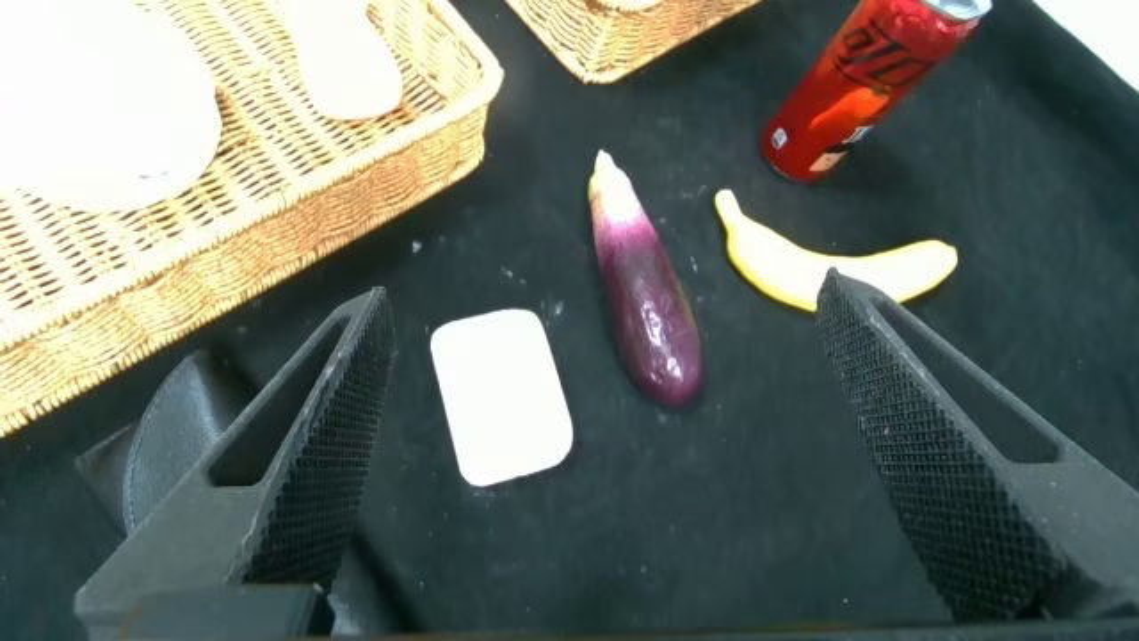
the white soap located at <495, 371> how wide
Options: 6.0 cm | 3.0 cm | 1.5 cm
6.0 cm
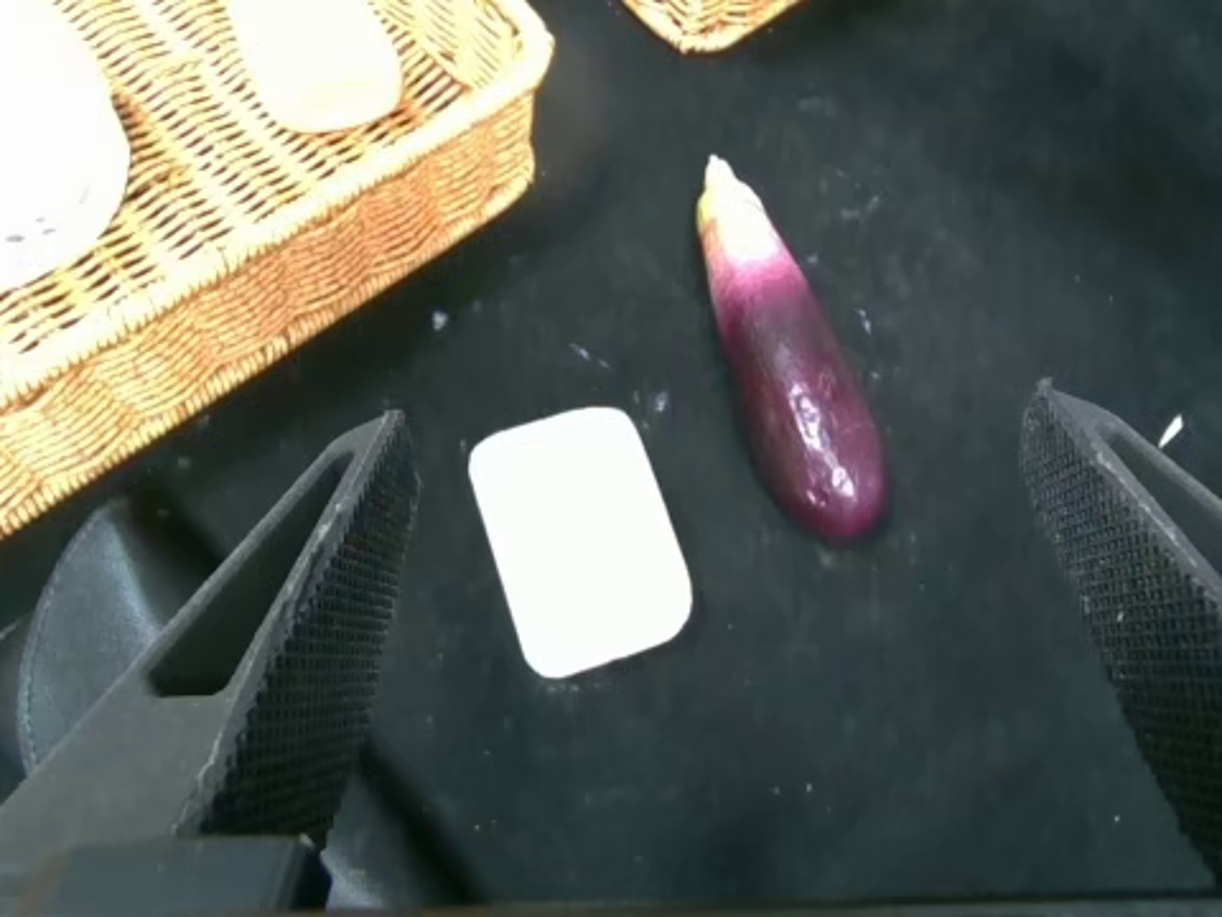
the purple eggplant located at <810, 429> how wide
Options: 6.9 cm | 2.1 cm | 12.6 cm | 3.8 cm
3.8 cm
